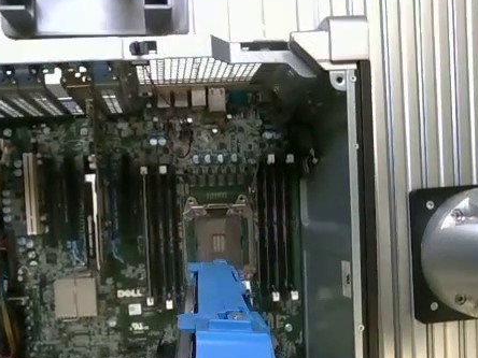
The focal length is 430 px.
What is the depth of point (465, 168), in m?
0.502
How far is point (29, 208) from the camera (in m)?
0.449
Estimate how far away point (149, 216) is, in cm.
46.2
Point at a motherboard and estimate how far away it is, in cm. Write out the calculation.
Position in the image: (116, 201)
Endpoints: (11, 252), (299, 232)
Apparent span = √((299 - 11)² + (252 - 232)²) = 289 px
True span ≈ 31.4 cm
Depth = focal length × true span / apparent span = 430 × 31.4 / 289 = 46.7 cm
